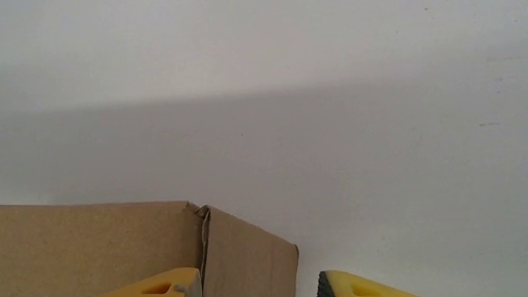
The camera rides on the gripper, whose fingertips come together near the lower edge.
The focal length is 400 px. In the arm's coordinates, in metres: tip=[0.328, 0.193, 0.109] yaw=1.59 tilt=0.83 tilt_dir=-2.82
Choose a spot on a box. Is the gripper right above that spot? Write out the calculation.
Box: pixel (51, 266)
Spot straight below the gripper: (329, 286)
Error right in the picture ≈ -0.067 m
Error up in the picture ≈ 0.007 m
Picture right, in the arm's axes = (cos(yaw), sin(yaw)) = (cos(1.59), sin(1.59)) = (-0.019, 1.000)
Picture up, in the arm's axes = (-sin(yaw), cos(yaw)) = (-1.000, -0.019)
Move = error right × picture right + error up × picture up = -0.067 × (-0.019, 1.000) + 0.007 × (-1.000, -0.019) = (-0.006, -0.067) m
New position = tip + move = (0.328, 0.193) + (-0.006, -0.067) = (0.322, 0.126) m
Distance to move = √((-0.006)² + (-0.067)²) = 0.067 m
Lined up (within 0.02 m)? 0.067 ≥ 0.02, so no
